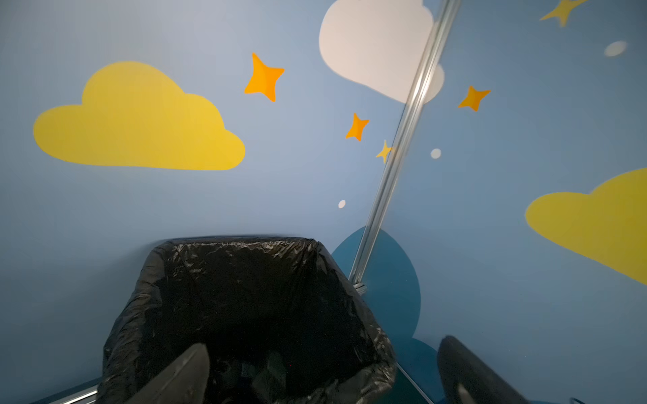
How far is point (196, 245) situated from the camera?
37.4 cm

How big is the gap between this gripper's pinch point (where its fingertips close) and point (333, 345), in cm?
33.2

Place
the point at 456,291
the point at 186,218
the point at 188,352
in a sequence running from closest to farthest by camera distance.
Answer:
the point at 188,352 < the point at 186,218 < the point at 456,291

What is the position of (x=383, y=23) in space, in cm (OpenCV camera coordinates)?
(12.8, -36.0, 45.1)

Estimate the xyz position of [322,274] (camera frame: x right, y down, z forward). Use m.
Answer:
(0.005, 0.104, 0.432)

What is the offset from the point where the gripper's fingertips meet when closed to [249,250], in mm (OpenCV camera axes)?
(-130, 10, 327)

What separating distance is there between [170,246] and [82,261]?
0.121 metres

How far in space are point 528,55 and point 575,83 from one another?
0.330 feet

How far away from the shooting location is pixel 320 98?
0.444 metres

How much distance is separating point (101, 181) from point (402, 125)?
0.648 metres

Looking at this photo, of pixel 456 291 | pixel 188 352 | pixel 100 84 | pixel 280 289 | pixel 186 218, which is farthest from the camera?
pixel 456 291

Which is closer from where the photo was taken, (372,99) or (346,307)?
(346,307)

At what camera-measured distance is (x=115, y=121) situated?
0.939ft

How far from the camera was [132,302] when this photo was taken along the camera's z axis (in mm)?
262

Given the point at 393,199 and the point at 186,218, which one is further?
the point at 393,199

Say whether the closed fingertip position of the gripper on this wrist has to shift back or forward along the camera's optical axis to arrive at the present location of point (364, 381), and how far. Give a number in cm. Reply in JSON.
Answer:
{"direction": "forward", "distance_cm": 15.5}

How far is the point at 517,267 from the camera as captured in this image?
505mm

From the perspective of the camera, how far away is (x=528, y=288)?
49.2 cm

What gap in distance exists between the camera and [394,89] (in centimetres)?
55.5

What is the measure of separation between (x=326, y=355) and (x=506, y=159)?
0.543 metres

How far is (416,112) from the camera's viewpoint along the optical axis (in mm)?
620

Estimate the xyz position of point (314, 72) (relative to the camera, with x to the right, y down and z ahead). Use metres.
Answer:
(-0.010, -0.244, 0.412)

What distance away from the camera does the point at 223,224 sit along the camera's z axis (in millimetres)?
443

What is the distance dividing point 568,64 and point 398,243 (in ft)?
1.650

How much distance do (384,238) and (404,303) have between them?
0.201m

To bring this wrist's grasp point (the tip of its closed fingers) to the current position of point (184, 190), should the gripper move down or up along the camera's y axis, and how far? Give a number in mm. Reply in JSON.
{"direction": "up", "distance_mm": 90}

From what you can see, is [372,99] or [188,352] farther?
[372,99]
